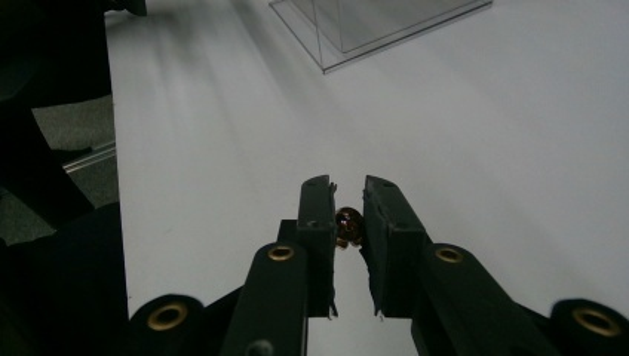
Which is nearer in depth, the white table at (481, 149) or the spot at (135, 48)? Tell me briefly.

The white table at (481, 149).

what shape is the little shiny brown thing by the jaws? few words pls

Roughly round

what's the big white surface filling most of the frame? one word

Table

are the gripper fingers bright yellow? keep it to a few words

No, they're black

